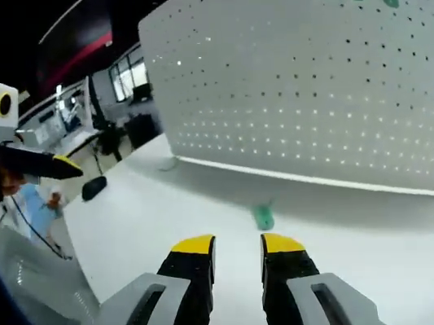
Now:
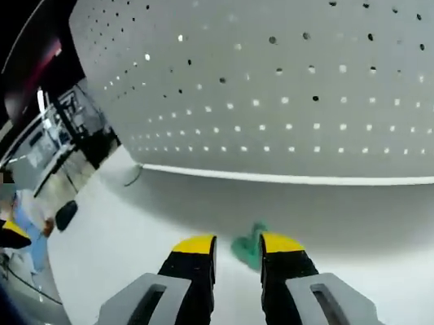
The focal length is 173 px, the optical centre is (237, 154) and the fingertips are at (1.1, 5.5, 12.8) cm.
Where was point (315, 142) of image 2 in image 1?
[318, 154]
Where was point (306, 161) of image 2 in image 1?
[311, 166]
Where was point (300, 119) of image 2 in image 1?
[310, 138]
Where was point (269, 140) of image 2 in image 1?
[288, 149]
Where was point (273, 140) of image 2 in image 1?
[290, 149]
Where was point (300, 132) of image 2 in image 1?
[309, 146]
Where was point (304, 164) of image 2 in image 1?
[309, 168]
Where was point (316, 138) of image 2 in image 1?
[319, 152]
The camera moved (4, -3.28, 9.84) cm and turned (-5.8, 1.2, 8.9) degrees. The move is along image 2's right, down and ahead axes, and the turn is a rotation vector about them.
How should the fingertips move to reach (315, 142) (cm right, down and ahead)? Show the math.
Match in image 1: (318, 154)
Lens distortion: too large to triangulate
Depth ≈ 15.0 cm
Right of the camera ≈ 7.3 cm
Down from the camera ≈ -1.1 cm
Offset = (right, down, depth) - fingertips = (7.3, -1.1, 15.0) - (1.1, 5.5, 12.8) = (6.2, -6.6, 2.2) cm
Would the fingertips close on that exact spot? no
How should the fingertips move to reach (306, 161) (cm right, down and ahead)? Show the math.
Match in image 1: (311, 166)
Lens distortion: small
Corrected for the turn = (311, 166) rotated by (5.8, -1.2, -8.9) degrees = (306, 137)
Disparity in y = 137 - 161 = -24 px
Pixels from centre = 137 - 154 = -17 px
Depth = (focal length · move down - pixels from centre · move ahead) / disparity = (173 · (-3.28) - (-17) · 9.84) / (-24) = (-567.44 - (-167.28)) / (-24) = -400.16 / (-24) = 16.7 cm
Right of the camera ≈ 7.0 cm
Down from the camera ≈ 0.7 cm
Offset = (right, down, depth) - fingertips = (7.0, 0.7, 16.7) - (1.1, 5.5, 12.8) = (5.9, -4.8, 3.9) cm
Would the fingertips close on that exact spot? no
